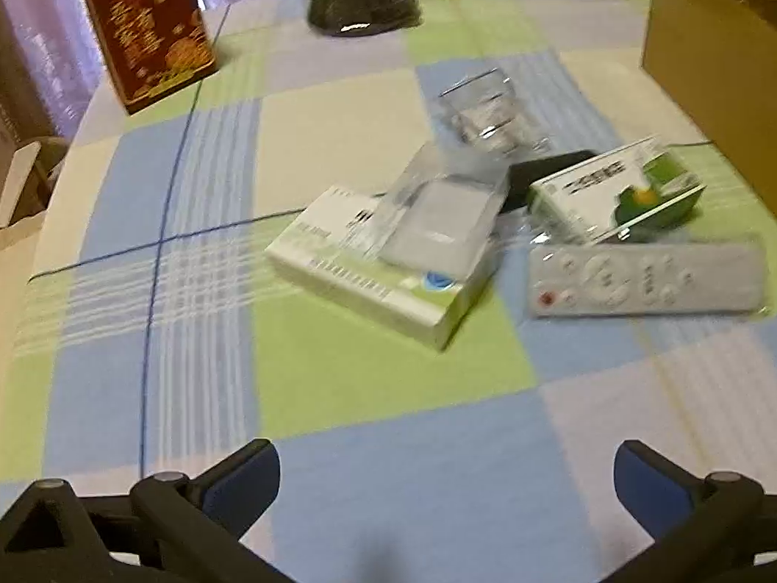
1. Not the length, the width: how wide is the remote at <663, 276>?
~40 mm
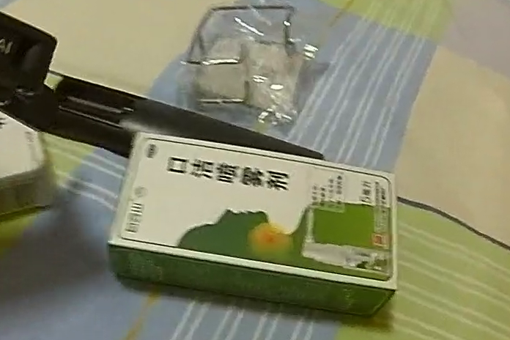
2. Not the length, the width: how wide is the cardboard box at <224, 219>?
~60 mm
